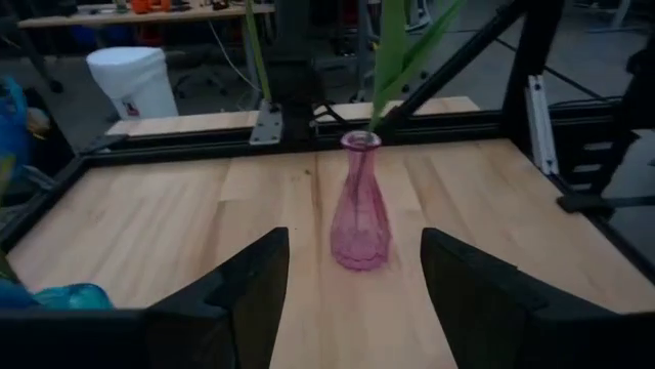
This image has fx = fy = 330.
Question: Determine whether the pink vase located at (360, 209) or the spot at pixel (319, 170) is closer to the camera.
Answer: pink vase located at (360, 209)

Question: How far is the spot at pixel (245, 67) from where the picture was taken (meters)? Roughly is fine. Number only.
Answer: 2.9

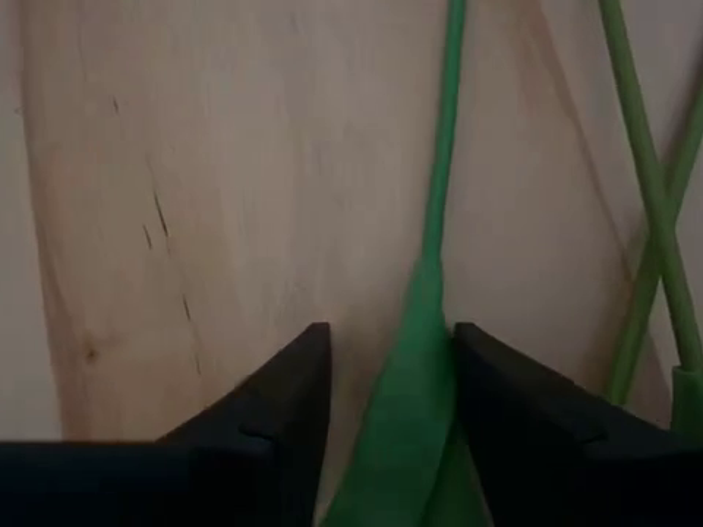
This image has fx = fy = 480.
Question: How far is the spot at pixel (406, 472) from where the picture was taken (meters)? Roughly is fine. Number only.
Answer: 0.1

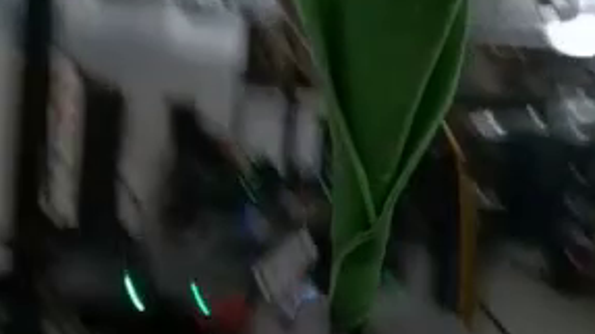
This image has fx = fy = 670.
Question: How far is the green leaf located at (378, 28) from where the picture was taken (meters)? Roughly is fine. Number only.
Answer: 0.1

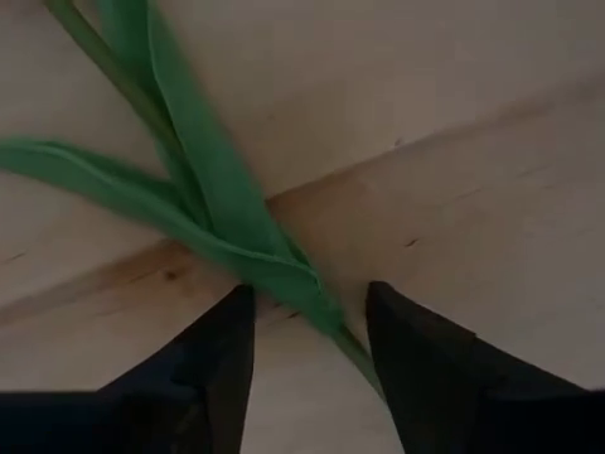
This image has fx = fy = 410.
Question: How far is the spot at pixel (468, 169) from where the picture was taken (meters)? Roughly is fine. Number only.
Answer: 0.1

